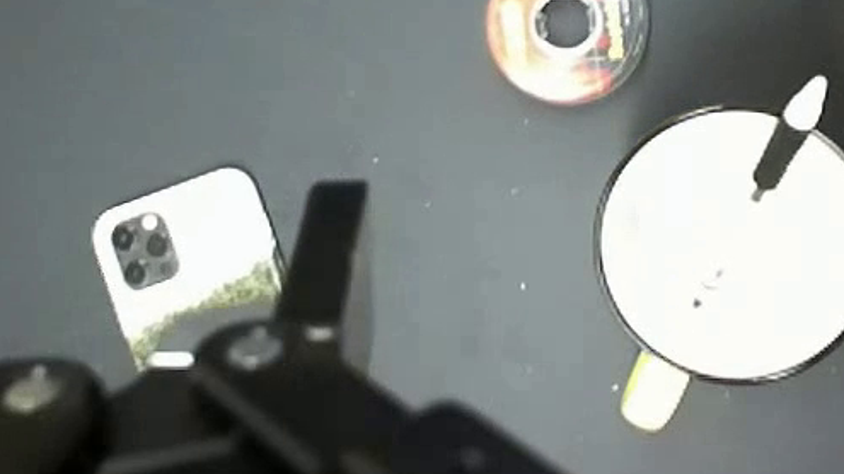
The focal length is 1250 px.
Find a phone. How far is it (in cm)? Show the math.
Location: (190, 258)
Edges: (110, 300), (275, 240)
Apparent size = √((275 − 110)² + (300 − 240)²) = 176 px
Actual size ≈ 7.7 cm
Distance from the camera = focal length × actual size ÷ apparent size = 1250 × 7.7 ÷ 176 = 54.7 cm
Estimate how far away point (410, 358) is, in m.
0.534
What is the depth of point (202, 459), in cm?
11.0
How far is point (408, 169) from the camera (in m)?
0.533
